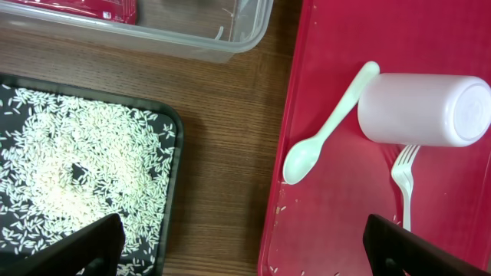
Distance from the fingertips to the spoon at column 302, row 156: 18 cm.
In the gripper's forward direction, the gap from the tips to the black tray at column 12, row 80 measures 14 cm.
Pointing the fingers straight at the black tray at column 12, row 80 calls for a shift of 20 cm left and 2 cm up.
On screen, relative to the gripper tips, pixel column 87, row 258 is lower.
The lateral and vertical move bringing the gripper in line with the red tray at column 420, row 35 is 20 cm right and 5 cm up.
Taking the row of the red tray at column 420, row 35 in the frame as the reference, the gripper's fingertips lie below it.
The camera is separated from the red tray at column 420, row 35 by 28 cm.
